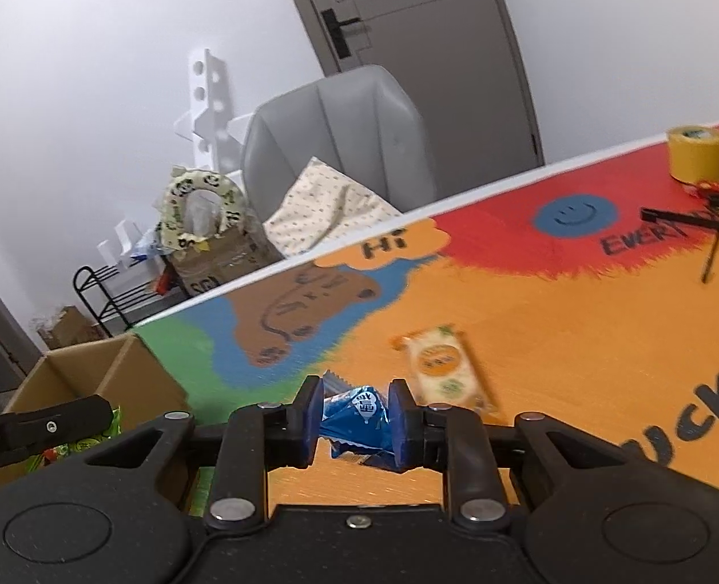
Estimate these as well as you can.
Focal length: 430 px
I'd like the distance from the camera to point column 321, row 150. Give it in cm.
About 105.3 cm

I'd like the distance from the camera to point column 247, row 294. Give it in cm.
About 52.9 cm

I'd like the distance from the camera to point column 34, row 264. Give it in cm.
About 208.9 cm

